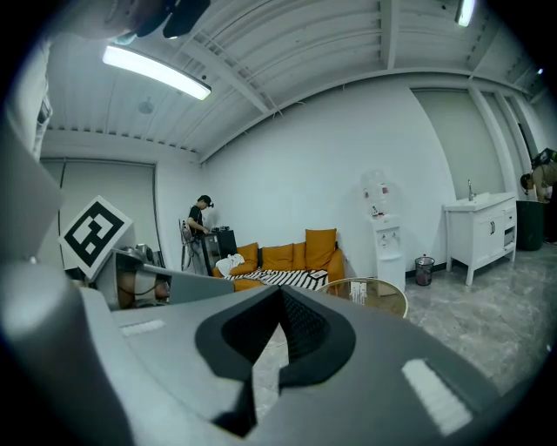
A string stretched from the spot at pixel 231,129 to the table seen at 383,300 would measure 116.2 inches.
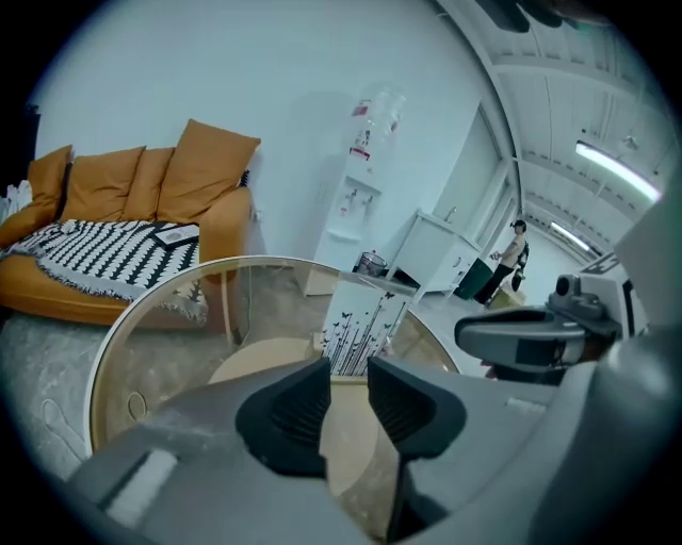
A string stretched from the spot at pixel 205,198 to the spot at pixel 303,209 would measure 21.3 inches.
